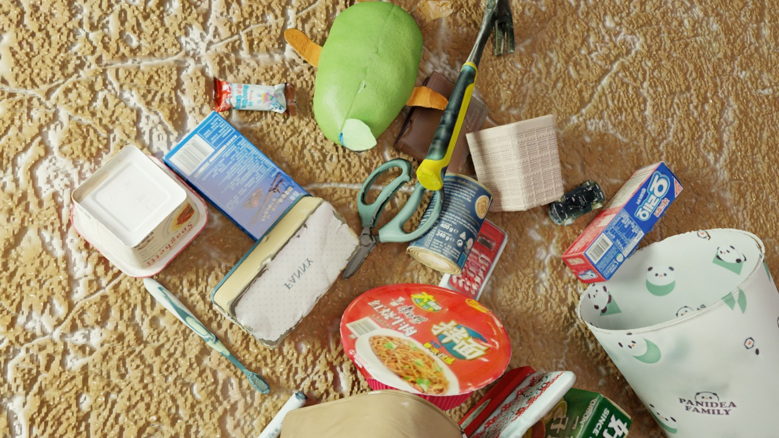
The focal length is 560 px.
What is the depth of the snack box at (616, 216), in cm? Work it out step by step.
Opposite edges: (670, 169), (576, 277)
Physical size ≈ 20.6 cm
Size in the image = √((670 - 576)² + (277 - 169)²) = 143 px
Depth = focal length · physical size / size in the image = 560 · 20.6 / 143 = 80.7 cm
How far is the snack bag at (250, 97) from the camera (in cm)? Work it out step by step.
Opposite edges: (213, 95), (295, 99)
Physical size ≈ 10.1 cm
Size in the image = √((295 - 213)² + (99 - 95)²) = 82 px
Depth = focal length · physical size / size in the image = 560 · 10.1 / 82 = 69.0 cm
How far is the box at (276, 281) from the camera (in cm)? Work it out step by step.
Opposite edges: (340, 214), (236, 325)
Physical size ≈ 17.3 cm
Size in the image = √((340 - 236)² + (325 - 214)²) = 152 px
Depth = focal length · physical size / size in the image = 560 · 17.3 / 152 = 63.7 cm
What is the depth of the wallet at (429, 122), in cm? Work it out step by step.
Opposite edges: (453, 82), (417, 161)
Physical size ≈ 11.8 cm
Size in the image = √((453 - 417)² + (161 - 82)²) = 87 px
Depth = focal length · physical size / size in the image = 560 · 11.8 / 87 = 76.0 cm
